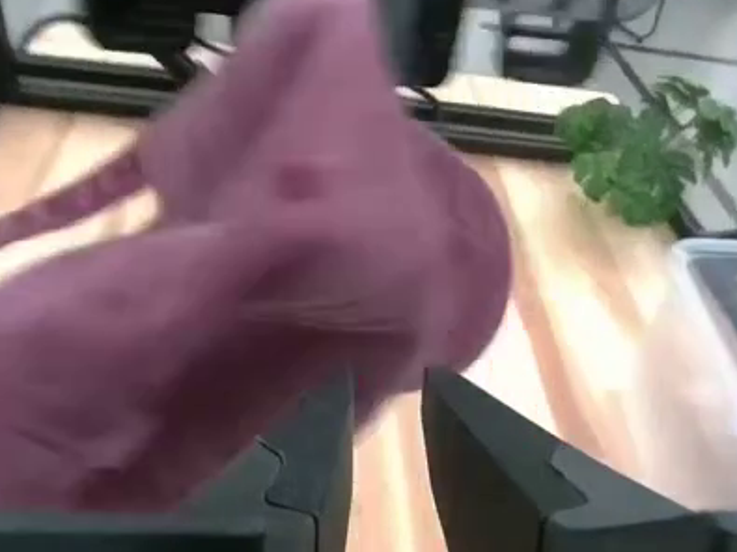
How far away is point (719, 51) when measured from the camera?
330.1 cm

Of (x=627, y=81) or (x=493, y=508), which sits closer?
(x=493, y=508)

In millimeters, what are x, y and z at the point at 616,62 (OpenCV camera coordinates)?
(1195, -1034, 3005)

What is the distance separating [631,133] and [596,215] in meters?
0.097

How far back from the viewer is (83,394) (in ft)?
0.389

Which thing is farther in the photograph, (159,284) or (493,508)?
(159,284)

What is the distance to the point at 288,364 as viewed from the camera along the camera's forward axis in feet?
0.398

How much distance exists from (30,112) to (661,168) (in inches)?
24.96

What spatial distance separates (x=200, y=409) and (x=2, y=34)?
58.4 cm

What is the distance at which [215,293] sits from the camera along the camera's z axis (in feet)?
0.373

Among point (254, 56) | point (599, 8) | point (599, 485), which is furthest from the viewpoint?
point (599, 8)

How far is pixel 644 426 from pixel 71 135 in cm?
57.2

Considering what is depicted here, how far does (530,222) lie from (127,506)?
57.3cm

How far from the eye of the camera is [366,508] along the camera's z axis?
0.402 m

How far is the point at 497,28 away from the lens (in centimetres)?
21.4

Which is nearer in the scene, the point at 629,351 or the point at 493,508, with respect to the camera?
the point at 493,508

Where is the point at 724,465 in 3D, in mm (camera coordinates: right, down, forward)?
(203, 108, 356)

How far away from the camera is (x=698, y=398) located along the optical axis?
376mm

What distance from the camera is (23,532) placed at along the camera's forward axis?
3.4 cm

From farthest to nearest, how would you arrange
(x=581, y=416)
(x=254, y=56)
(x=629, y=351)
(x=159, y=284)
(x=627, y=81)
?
(x=627, y=81) > (x=629, y=351) > (x=581, y=416) > (x=254, y=56) > (x=159, y=284)

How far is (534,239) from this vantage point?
63.0 cm

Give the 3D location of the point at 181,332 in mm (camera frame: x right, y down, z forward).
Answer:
(-36, 11, 115)

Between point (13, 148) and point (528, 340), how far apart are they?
1.656 ft
